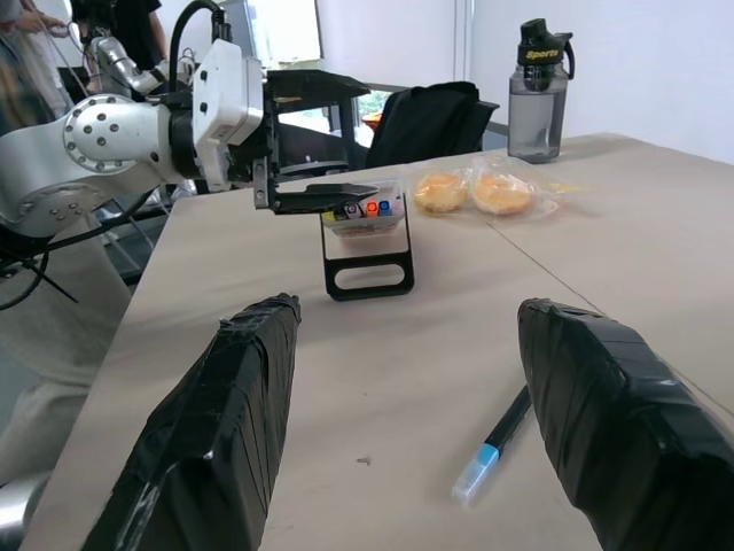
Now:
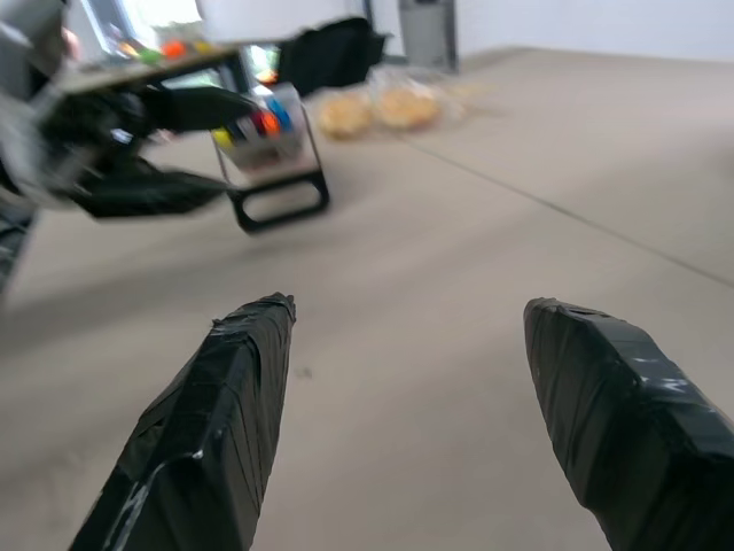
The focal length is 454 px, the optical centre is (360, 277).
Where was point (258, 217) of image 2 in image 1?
[344, 285]
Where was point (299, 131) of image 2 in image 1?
[397, 215]
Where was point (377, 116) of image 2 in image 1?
[471, 198]
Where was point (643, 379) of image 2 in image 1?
on the gripper
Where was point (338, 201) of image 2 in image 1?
[422, 286]
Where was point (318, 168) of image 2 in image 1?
[407, 250]
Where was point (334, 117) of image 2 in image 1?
[429, 192]
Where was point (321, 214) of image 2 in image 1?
[404, 296]
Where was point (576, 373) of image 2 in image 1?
on the gripper
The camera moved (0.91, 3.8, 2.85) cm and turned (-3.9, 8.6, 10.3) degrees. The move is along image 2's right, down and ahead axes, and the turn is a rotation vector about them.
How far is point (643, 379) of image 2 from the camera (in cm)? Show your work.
Same point in image 1: it moves with the camera, so can't triangulate
Depth: about 6.2 cm
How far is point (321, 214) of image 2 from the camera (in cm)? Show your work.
Same point in image 1: (404, 296)
Lens distortion: small
Without the rotation = (404, 296) rotated by (3.9, -8.6, -10.3) degrees = (336, 263)
Disparity in y = 263 - 214 = 49 px
Pixels from centre = 263 - 277 = -14 px
Depth = (focal length * move down - pixels from centre * move ahead) / disparity = (454 * 3.8 - (-14) * 2.85) / 49 = (1725.2 - (-39.9)) / 49 = 1765.1 / 49 = 36.0 cm
